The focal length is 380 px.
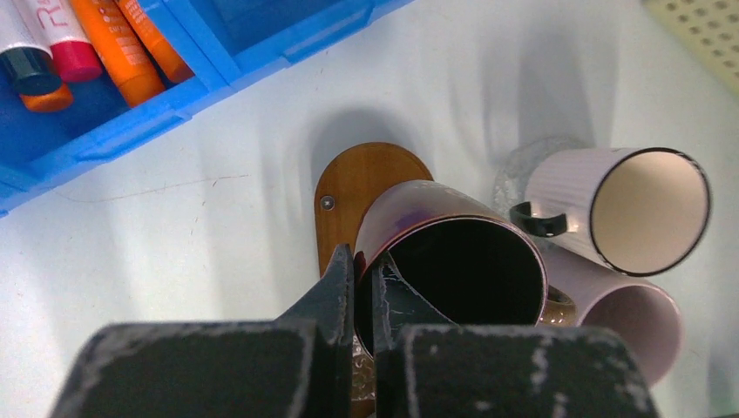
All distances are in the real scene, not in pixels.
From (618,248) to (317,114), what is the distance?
24.9 cm

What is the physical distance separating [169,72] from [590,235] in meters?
0.319

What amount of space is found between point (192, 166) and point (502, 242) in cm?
26.3

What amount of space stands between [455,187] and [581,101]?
13.9cm

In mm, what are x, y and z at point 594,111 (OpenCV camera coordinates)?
(203, -89, 339)

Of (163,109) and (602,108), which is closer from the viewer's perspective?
(163,109)

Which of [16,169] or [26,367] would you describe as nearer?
[16,169]

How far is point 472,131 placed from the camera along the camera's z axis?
330 millimetres

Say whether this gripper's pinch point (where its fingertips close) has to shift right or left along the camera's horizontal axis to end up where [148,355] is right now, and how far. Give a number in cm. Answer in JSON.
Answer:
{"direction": "left", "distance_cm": 1.8}

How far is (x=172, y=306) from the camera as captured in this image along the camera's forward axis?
0.325 metres

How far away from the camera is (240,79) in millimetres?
257

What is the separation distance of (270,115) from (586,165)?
0.812 feet

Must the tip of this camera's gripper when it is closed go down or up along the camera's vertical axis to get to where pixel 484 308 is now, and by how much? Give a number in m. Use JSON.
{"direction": "down", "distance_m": 0.022}

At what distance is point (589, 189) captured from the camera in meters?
0.247

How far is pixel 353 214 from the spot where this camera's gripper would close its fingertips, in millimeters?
155

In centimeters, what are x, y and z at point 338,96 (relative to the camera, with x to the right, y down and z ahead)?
(-2.8, -9.5, 31.5)

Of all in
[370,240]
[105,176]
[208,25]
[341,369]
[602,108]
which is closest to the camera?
[341,369]

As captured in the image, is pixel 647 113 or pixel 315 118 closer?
pixel 315 118

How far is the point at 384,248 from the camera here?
115 mm

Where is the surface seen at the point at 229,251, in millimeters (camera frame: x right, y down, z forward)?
(-123, 36, 324)

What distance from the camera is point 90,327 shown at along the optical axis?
0.321 metres

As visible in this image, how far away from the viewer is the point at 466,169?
13.19 inches

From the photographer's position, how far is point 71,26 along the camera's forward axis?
0.260 m

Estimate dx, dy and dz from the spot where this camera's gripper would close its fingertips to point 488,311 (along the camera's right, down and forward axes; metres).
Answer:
(0.049, 0.022, 0.002)

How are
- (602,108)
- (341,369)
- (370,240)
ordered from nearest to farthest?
(341,369), (370,240), (602,108)

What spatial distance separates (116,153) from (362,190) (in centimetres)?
18.6

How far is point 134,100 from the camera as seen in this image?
0.273 meters
